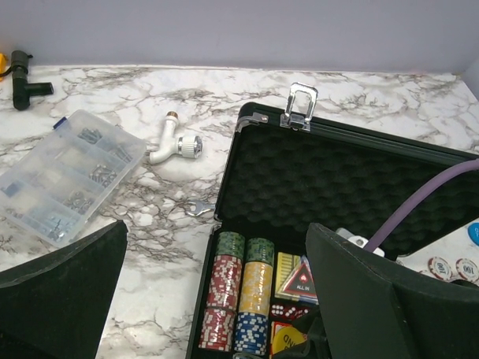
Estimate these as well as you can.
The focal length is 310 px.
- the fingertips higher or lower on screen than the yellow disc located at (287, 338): Higher
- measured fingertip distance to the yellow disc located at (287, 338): 11.8 inches
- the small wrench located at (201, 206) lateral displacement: Left by 1.5 inches
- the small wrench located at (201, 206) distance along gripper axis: 8.7 inches
